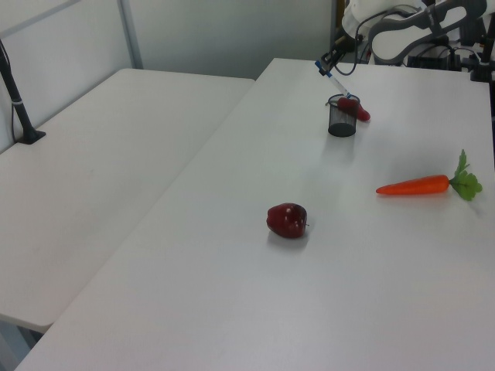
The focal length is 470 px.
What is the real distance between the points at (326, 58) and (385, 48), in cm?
22.8
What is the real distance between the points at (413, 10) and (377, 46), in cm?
12.0
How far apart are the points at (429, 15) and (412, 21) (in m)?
0.037
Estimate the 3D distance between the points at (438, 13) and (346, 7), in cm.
30.3
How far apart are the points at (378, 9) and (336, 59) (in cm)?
20.8
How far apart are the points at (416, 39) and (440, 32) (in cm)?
5.0
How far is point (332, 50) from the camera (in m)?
1.256
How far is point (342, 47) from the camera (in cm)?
123.2
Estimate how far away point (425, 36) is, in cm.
100.7
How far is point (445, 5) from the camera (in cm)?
95.2
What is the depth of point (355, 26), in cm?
116.1
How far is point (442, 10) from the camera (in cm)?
95.8
